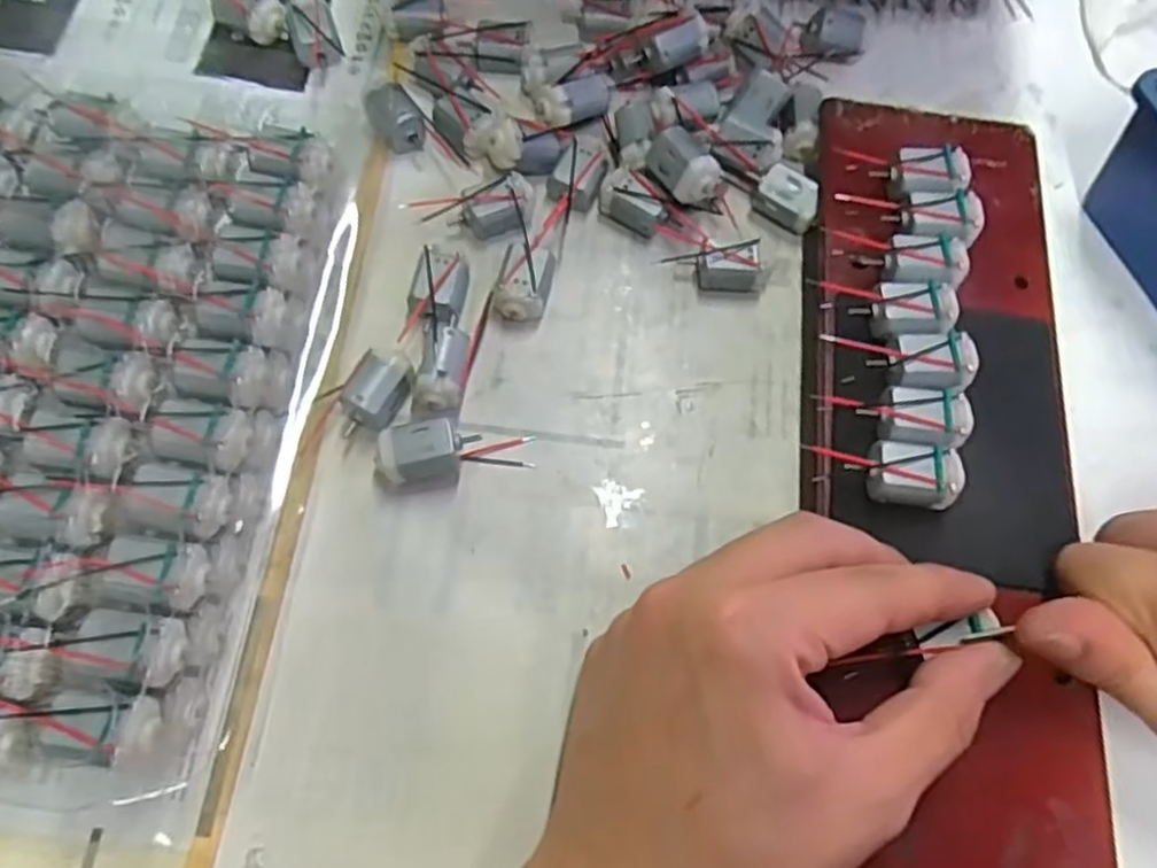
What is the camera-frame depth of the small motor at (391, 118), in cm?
33.9
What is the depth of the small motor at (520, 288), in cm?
31.5
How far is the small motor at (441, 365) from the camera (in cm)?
29.8
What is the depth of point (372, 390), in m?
0.284
